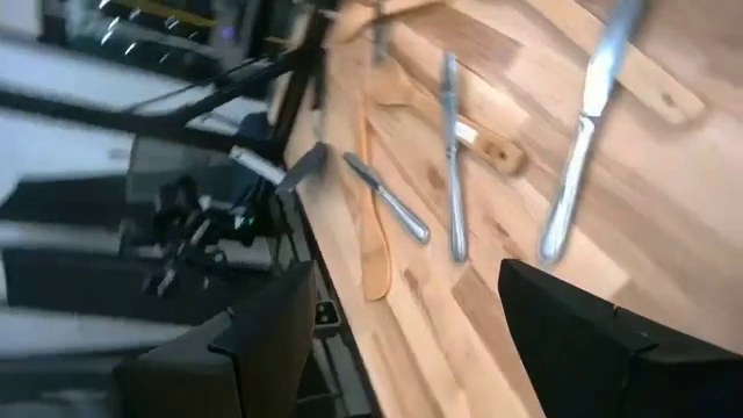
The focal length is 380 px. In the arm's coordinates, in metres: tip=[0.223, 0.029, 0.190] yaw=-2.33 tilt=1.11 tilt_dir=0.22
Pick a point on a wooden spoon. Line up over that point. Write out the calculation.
Wooden spoon: at (372, 220)
Going straight down, the gripper lands at: (702, 271)
Offset right in the image ≈ -0.334 m
Offset up in the image ≈ 0.065 m
Image right, in the arm's axes = (cos(yaw), sin(yaw)) = (cos(-2.33), sin(-2.33)) = (-0.688, -0.725)
Image up, in the arm's axes = (-sin(yaw), cos(yaw)) = (0.725, -0.688)
Move = offset right × image right + offset up × image up = -0.334 × (-0.688, -0.725) + 0.065 × (0.725, -0.688) = (0.277, 0.197) m
New position = tip + move = (0.223, 0.029) + (0.277, 0.197) = (0.500, 0.226) m
Length of the move = √(0.277² + 0.197²) = 0.340 m
Lined up already (within 0.02 m)? 0.340 ≥ 0.02, so no
